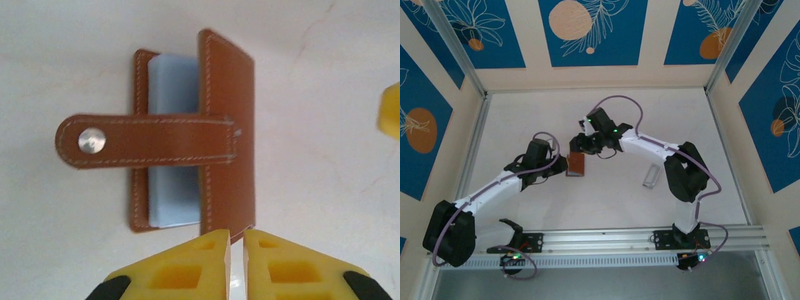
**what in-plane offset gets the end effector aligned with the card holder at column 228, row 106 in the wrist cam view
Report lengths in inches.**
0.2 to the left; 0.8 up

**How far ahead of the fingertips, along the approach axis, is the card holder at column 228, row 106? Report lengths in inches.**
2.9

